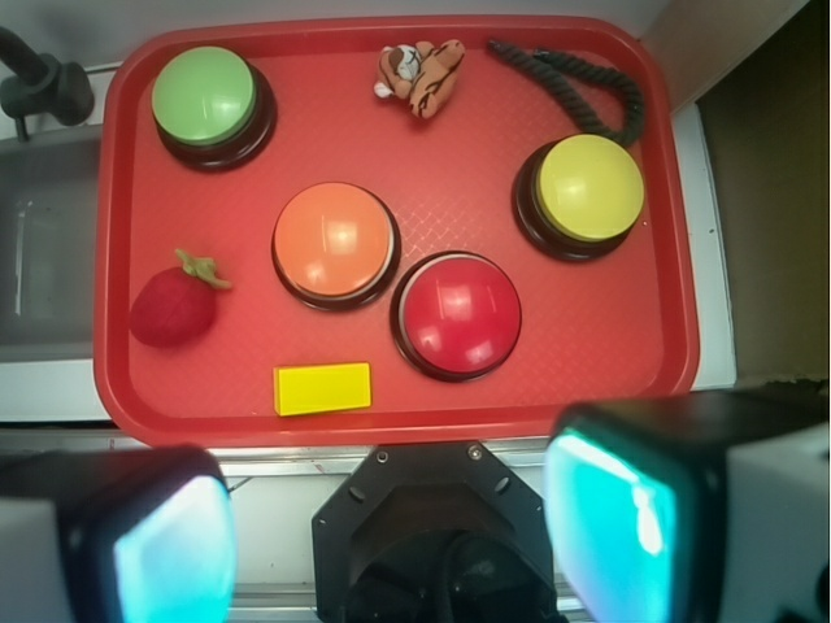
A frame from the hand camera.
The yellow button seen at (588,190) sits 270 mm from the camera.
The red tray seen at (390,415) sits 286 mm from the camera.
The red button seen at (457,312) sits 269 mm from the camera.
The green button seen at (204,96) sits 270 mm from the camera.
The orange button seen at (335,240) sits 261 mm from the camera.
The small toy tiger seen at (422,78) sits 283 mm from the camera.
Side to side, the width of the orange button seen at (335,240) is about 76 mm.
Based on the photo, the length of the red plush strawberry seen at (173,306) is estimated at 67 mm.
